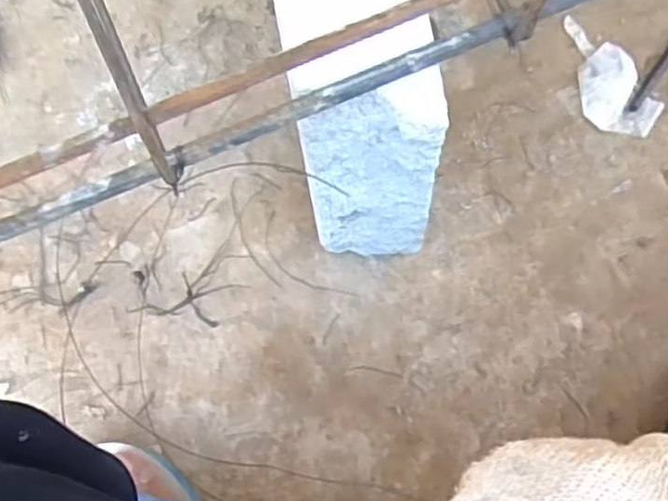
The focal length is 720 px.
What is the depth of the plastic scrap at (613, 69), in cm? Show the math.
Opposite edges: (563, 18), (644, 137)
Physical size: about 11.3 cm
Size in the image = sqrt((644 - 563)^2 + (137 - 18)^2) = 144 px
Depth = focal length * physical size / size in the image = 720 * 11.3 / 144 = 56.5 cm
